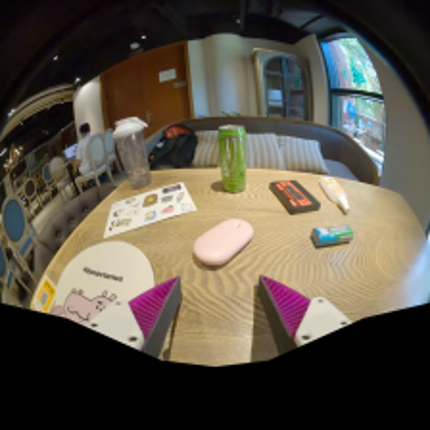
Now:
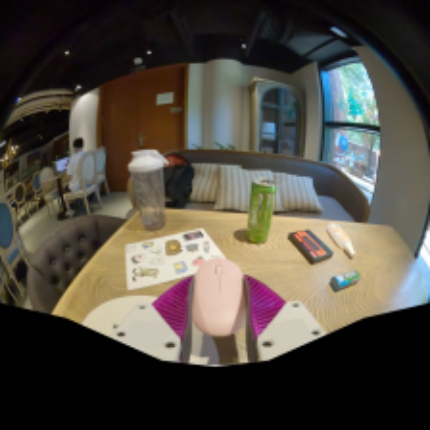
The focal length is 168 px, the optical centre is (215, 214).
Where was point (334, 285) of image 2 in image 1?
[315, 238]
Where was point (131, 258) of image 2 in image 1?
[113, 213]
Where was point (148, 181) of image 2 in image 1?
[129, 144]
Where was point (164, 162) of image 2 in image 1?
[143, 126]
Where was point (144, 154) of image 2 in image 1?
[125, 121]
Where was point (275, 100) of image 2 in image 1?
[280, 69]
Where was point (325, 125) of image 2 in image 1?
[332, 92]
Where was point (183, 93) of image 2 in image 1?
[185, 68]
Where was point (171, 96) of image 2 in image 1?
[173, 73]
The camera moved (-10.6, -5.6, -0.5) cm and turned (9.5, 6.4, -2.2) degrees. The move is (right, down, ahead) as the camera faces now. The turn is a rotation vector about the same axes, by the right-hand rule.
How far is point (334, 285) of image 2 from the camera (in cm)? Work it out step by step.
In image 1: (315, 238)
Lens distortion: too large to triangulate
Depth by eye ≈ 24.8 cm
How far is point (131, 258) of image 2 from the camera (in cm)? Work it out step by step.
In image 1: (113, 213)
Lens distortion: too large to triangulate
Depth by eye ≈ 34.4 cm
